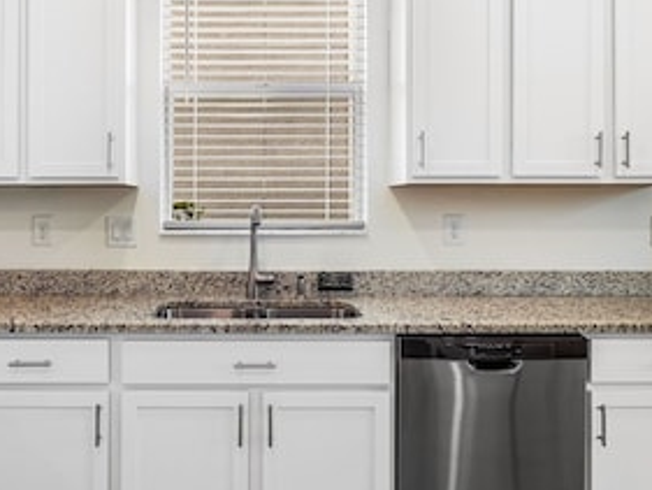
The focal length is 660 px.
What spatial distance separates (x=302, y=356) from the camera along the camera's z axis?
7.16 ft

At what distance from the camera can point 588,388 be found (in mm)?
2290

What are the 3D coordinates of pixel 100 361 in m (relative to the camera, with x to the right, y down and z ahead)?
(-0.74, 0.37, 2.11)

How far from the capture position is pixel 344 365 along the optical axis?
220 cm

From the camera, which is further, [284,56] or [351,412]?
[284,56]

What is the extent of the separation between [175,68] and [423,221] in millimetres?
1242

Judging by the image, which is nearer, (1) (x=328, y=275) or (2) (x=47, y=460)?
(2) (x=47, y=460)

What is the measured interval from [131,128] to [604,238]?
2.01 meters

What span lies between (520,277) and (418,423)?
0.95 m

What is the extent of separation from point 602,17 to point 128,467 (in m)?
2.31

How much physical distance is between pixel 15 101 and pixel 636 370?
2336mm

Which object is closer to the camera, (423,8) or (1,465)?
(1,465)

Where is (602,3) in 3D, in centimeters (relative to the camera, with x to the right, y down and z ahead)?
(100, -90, 254)

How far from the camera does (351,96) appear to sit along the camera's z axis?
285 cm

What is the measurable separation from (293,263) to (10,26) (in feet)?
4.74

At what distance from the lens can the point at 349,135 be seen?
2863 millimetres

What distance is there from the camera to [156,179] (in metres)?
2.73

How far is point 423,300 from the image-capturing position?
2.70m

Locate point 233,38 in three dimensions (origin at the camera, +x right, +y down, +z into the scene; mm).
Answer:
(-407, -888, 2776)

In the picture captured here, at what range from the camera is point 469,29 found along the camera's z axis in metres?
2.51

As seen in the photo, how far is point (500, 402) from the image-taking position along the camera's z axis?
2234 mm
